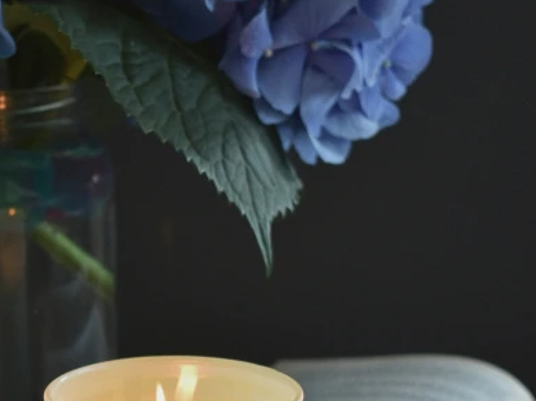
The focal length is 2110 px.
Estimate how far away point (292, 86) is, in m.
0.736
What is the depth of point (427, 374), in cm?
87.7
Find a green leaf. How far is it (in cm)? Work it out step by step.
Location: (183, 106)
Edges: (59, 2), (291, 208)
Apparent size = sqrt((291 - 59)**2 + (208 - 2)**2) = 310 px
Actual size ~ 10.5 cm
Distance = focal length * actual size / apparent size = 2110 * 10.5 / 310 = 71.5 cm
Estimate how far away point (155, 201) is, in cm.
111.3
